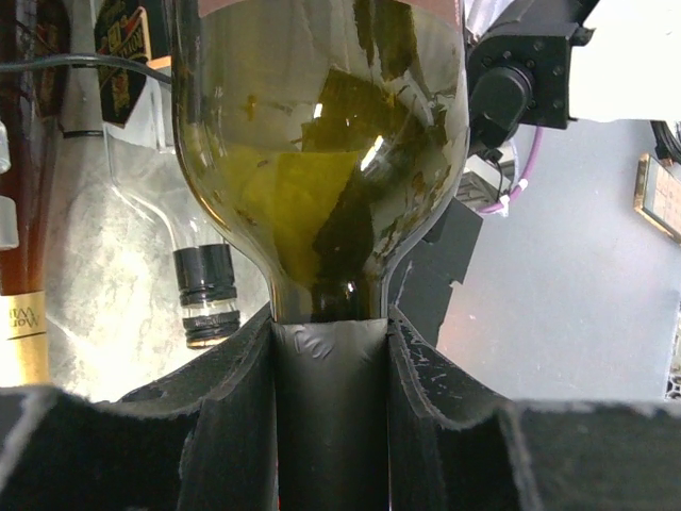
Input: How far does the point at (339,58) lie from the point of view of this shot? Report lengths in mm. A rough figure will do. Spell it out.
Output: eighty-eight millimetres
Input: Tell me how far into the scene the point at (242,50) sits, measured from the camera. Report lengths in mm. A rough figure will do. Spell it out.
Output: eighty-nine millimetres
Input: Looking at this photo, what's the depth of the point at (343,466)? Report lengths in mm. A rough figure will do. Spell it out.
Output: one hundred four millimetres
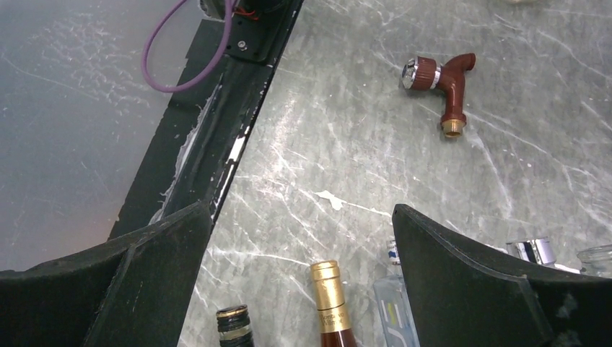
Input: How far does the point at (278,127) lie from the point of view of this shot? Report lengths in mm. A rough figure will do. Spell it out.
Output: three hundred ninety-three millimetres
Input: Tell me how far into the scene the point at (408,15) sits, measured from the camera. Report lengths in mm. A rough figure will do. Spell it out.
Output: four hundred fourteen millimetres
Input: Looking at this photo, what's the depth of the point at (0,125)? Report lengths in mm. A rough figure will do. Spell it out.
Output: four hundred thirty-six millimetres
